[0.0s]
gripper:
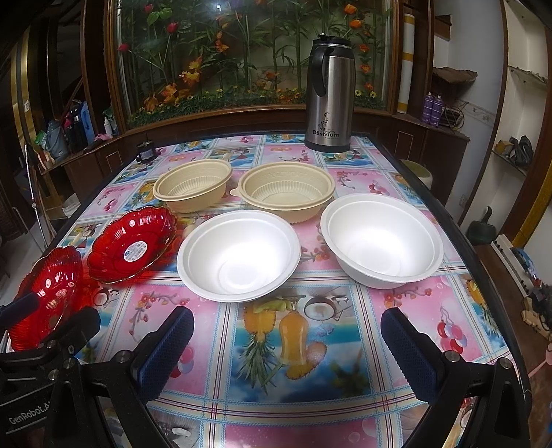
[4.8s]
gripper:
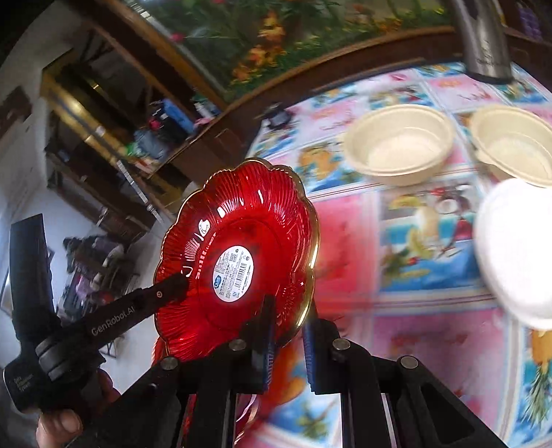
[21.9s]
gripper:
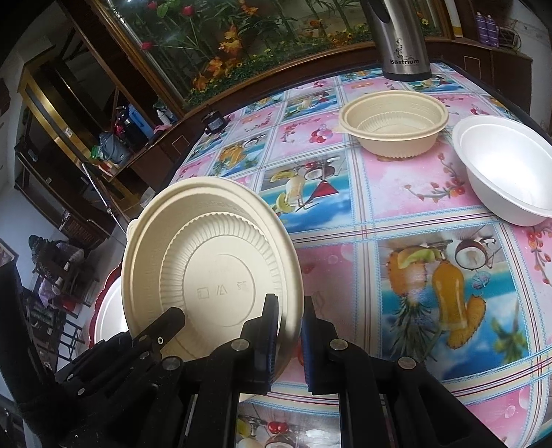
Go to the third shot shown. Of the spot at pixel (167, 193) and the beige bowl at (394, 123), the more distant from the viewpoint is the beige bowl at (394, 123).
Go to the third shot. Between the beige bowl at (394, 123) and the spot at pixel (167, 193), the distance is 12.2 inches.
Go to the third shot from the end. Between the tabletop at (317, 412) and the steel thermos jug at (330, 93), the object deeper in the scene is the steel thermos jug.
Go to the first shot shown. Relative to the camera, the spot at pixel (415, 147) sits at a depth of 47.2 inches.
